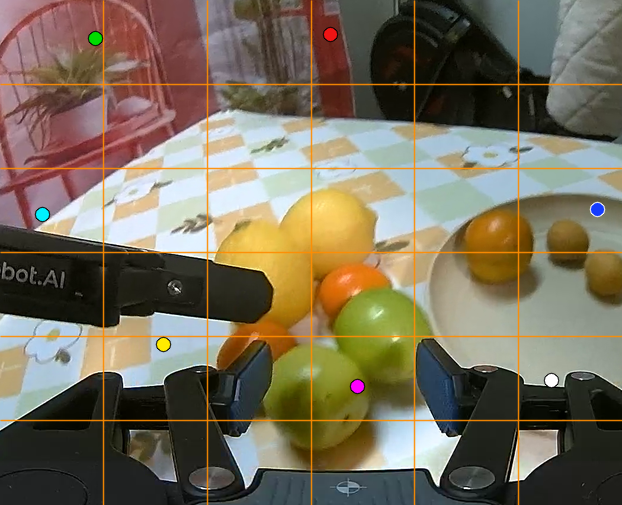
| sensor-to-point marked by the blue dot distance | 264mm |
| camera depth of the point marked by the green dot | 821mm |
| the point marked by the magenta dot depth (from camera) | 183mm |
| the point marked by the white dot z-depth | 190mm |
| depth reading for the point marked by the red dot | 1102mm |
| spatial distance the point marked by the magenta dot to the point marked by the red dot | 1127mm |
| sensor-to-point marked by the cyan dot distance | 926mm |
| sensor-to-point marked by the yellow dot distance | 276mm |
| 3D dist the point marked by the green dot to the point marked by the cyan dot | 428mm |
